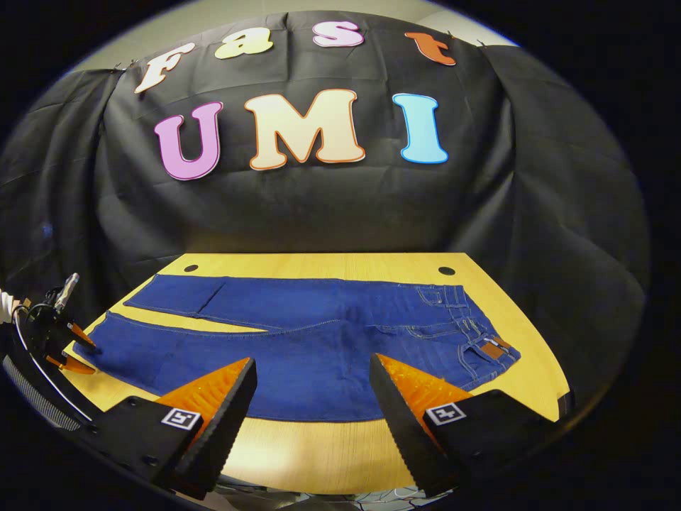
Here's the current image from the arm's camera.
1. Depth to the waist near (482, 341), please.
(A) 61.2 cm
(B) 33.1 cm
B
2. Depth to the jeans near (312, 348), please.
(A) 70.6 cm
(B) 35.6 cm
B
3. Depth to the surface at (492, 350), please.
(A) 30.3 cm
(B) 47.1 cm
A
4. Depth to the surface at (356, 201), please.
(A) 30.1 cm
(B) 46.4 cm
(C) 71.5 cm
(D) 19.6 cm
C
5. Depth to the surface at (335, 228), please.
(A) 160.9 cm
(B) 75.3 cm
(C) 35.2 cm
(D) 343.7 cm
B
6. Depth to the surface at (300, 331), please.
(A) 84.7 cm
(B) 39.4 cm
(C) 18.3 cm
B
